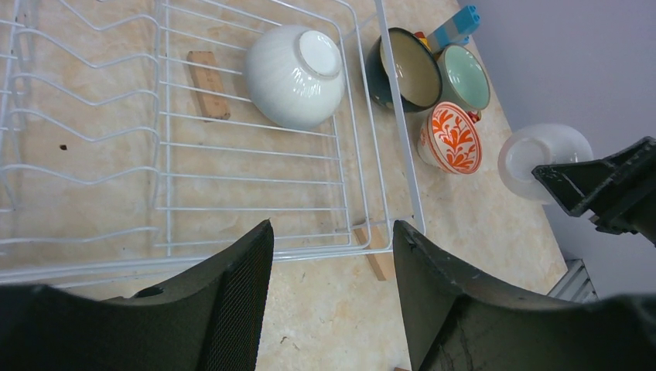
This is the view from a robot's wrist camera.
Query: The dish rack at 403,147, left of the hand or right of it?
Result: right
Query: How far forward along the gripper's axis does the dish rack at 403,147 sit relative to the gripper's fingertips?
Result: 0.171m
